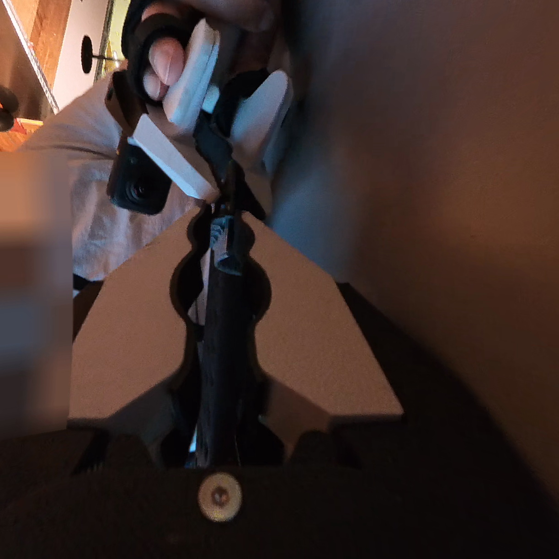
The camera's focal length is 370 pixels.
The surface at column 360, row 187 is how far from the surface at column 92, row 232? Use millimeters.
About 386 millimeters apart.
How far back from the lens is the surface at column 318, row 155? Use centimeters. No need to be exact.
That's 16 centimeters.
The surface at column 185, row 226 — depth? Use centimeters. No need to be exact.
That's 11 centimeters.
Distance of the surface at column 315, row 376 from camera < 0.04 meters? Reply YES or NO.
NO.
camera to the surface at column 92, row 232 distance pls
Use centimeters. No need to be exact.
I'd say 41 centimeters.
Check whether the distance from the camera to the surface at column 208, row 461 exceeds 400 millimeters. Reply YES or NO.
NO.
